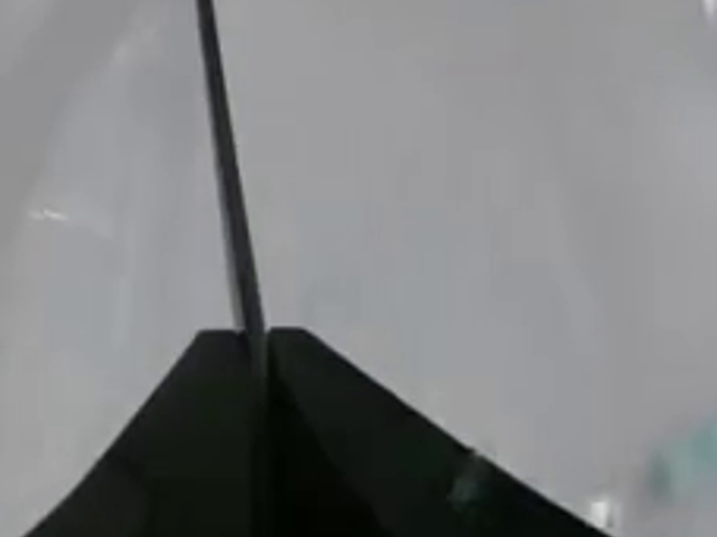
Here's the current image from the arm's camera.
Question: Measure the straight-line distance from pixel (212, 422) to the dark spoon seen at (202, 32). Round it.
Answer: ~10 in

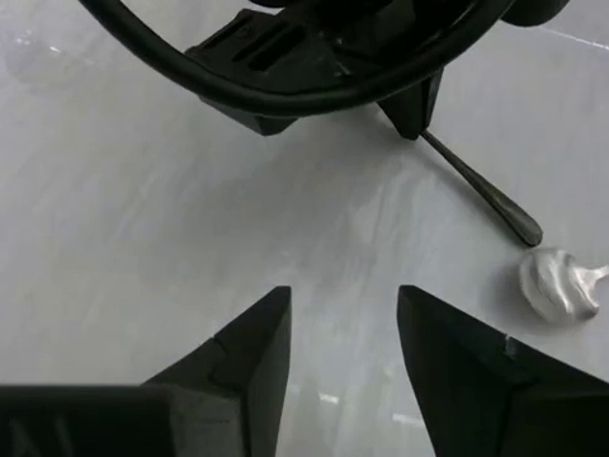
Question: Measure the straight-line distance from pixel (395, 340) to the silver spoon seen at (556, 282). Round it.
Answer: ~3 in

